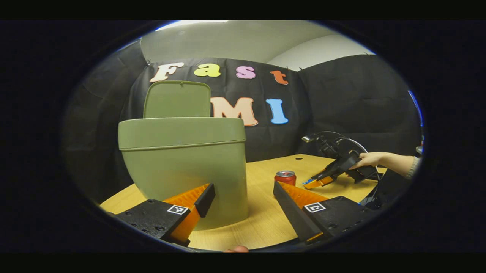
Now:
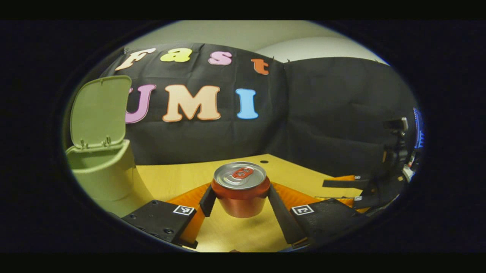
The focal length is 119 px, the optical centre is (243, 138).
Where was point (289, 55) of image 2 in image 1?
[299, 63]
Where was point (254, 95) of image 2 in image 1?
[281, 103]
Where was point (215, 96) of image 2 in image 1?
[251, 106]
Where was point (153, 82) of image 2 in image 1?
hidden
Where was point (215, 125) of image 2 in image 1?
[255, 130]
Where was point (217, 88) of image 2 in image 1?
[251, 99]
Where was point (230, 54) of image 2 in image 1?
[252, 68]
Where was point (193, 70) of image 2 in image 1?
[226, 84]
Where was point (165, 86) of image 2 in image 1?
[206, 99]
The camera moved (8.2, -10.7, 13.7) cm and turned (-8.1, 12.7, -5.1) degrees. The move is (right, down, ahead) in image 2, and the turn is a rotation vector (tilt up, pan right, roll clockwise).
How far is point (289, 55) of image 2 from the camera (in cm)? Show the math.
Same point in image 1: (299, 63)
Lens distortion: too large to triangulate
Estimated depth ≈ 114.5 cm
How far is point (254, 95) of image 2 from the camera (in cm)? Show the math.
Same point in image 1: (281, 103)
Lens distortion: too large to triangulate
Estimated depth ≈ 87.6 cm
